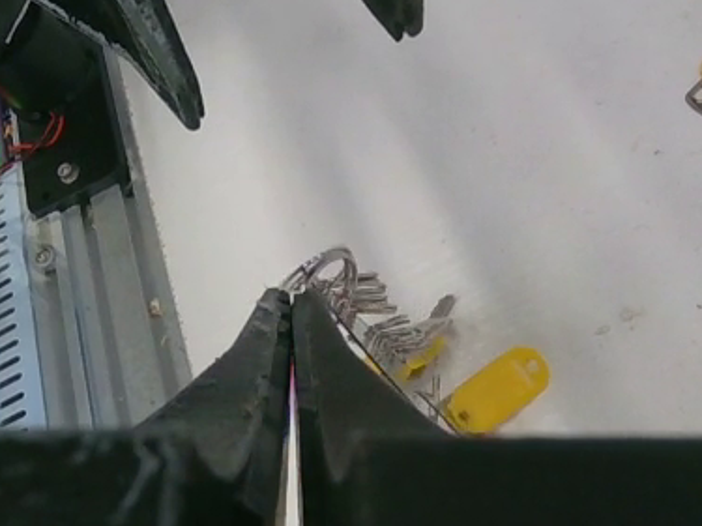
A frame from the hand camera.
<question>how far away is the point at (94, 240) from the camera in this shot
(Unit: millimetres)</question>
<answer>433 millimeters</answer>
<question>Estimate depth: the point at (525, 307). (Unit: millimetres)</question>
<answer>339 millimeters</answer>
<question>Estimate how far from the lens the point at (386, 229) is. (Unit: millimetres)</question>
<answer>375 millimeters</answer>
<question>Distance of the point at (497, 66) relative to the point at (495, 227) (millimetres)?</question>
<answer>97 millimeters</answer>
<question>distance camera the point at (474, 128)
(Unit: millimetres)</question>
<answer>383 millimeters</answer>
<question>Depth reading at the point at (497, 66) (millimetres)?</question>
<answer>395 millimeters</answer>
